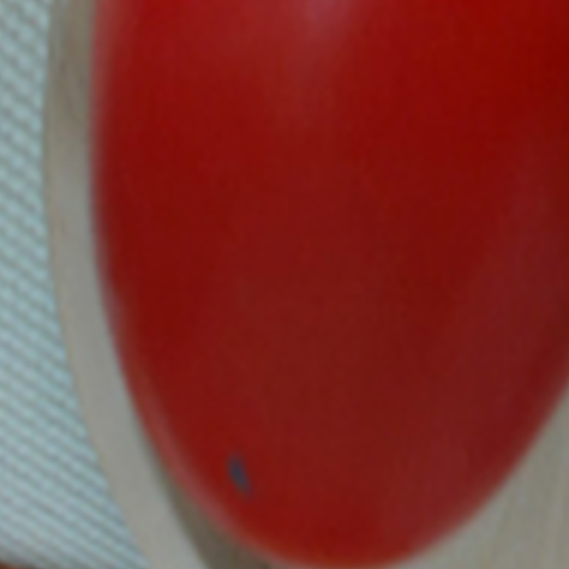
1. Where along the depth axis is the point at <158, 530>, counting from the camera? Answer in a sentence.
The point at <158, 530> sits 10.3 cm from the camera.
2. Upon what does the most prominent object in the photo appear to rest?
A pale, beige surface with a curved edge
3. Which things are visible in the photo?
A smooth red rounded object, a pale beige surface with a curved edge, and a pale blue-white textured surface
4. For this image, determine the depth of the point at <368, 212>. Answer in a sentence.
The distance between the lens and the point at <368, 212> is 4.8 cm.
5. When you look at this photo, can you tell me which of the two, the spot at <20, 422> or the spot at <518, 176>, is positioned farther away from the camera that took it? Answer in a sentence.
Given the spot at <20, 422> and the spot at <518, 176>, the farther one from the lens is the spot at <20, 422>.
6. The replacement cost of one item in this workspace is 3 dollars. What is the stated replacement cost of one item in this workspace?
3 dollars
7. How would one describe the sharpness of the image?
The image is soft and somewhat blurry, with little fine detail.
